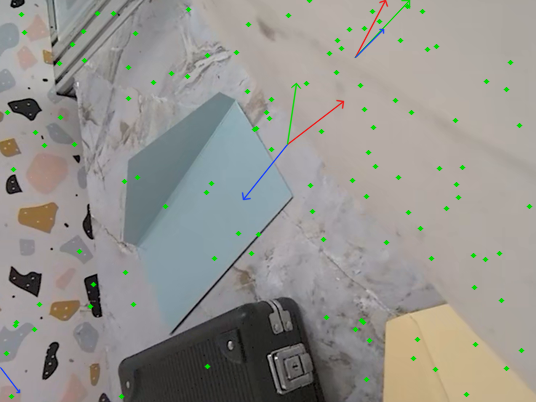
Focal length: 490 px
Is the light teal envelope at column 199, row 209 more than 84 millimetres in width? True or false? true
